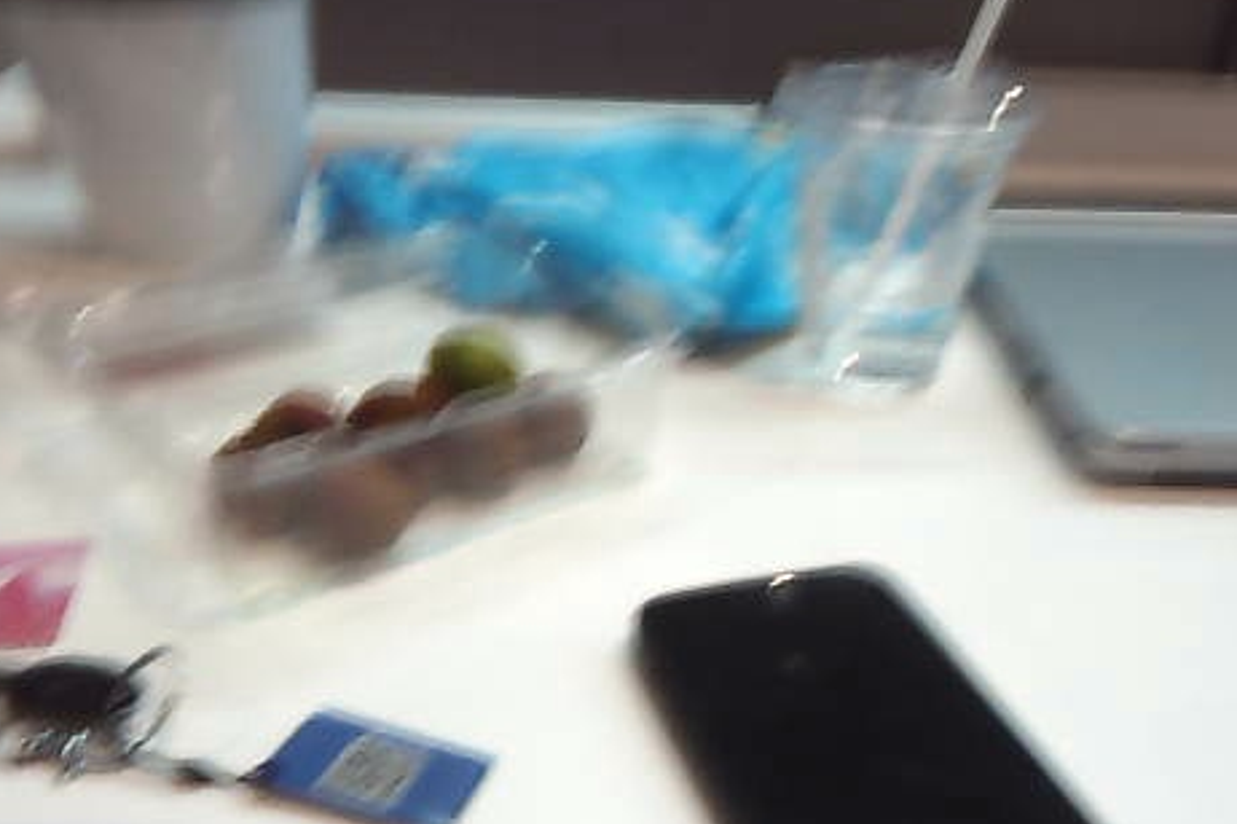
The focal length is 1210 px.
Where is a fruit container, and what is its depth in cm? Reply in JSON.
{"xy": [272, 462], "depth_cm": 31.6}
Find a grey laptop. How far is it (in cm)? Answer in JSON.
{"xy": [1190, 347], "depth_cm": 48.6}
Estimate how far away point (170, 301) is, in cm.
49.5
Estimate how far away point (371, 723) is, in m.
0.313
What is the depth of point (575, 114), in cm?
77.7
